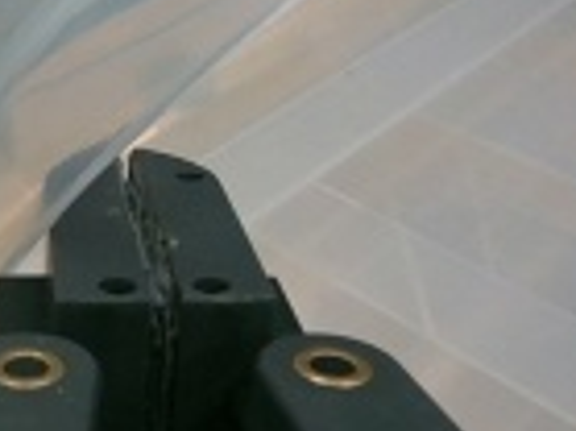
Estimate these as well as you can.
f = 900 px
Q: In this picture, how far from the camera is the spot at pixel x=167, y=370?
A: 0.089 m
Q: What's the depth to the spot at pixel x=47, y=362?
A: 0.076 m
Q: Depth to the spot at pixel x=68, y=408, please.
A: 0.070 m
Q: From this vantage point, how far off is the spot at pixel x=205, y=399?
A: 0.089 m
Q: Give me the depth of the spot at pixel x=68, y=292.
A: 0.086 m
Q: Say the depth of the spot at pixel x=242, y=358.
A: 0.089 m
